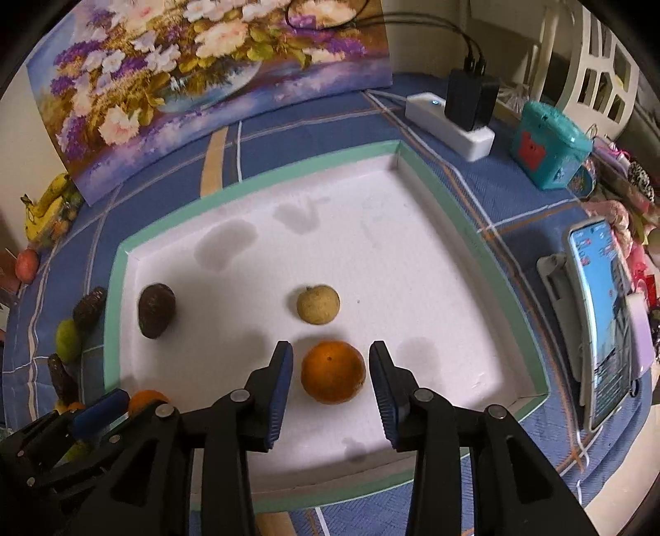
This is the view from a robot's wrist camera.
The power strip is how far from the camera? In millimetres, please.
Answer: 216 mm.
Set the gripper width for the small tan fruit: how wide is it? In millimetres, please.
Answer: 27 mm.
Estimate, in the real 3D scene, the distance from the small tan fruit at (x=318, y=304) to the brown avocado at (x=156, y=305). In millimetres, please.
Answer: 121 mm.
